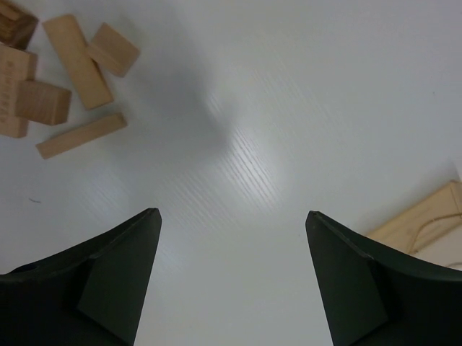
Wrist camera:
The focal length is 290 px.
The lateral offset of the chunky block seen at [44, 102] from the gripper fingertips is 15.3 cm to the left.
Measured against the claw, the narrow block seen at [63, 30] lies left.
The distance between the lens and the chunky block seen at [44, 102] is 23.0 cm.
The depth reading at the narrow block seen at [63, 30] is 23.1 cm.
